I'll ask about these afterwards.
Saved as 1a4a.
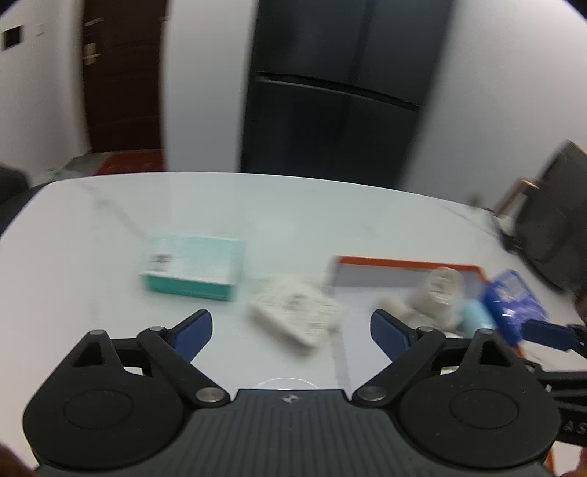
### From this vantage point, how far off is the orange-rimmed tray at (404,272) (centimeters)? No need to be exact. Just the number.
33

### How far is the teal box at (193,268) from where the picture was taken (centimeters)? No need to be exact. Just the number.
28

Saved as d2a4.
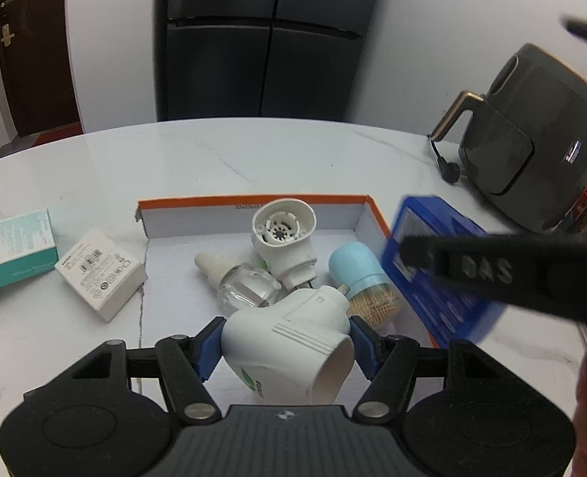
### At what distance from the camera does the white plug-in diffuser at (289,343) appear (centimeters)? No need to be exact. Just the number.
11

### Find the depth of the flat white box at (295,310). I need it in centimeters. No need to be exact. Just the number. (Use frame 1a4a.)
27

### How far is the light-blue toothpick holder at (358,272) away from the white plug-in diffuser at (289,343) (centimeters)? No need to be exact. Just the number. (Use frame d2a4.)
14

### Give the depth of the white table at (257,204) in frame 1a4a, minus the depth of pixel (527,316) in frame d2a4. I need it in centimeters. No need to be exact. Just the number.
14

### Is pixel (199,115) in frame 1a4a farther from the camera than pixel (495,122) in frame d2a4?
yes

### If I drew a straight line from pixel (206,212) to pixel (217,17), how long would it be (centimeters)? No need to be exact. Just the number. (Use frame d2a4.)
101

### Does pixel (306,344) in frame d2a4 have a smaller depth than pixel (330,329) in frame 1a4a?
yes

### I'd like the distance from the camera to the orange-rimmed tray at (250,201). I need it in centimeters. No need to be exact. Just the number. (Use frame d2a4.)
27

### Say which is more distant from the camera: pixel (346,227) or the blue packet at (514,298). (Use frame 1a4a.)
pixel (346,227)

